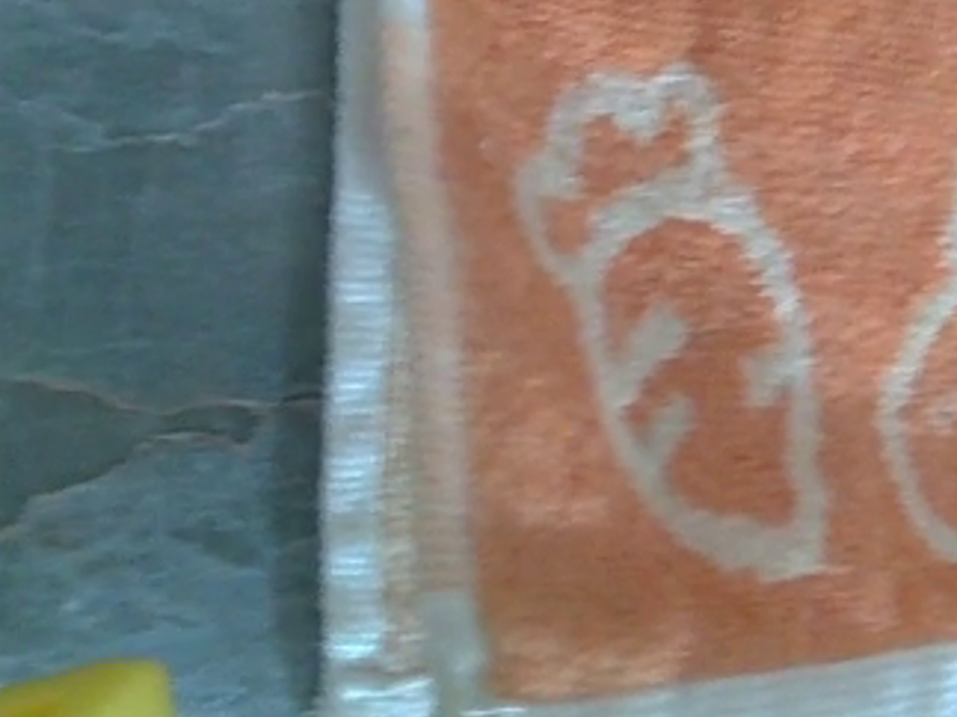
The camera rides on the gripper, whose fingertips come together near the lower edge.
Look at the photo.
my fingertips and the towel at (931, 4): how far apart? In m, please. Tell me briefly.
Answer: 0.107 metres from the fingertips.
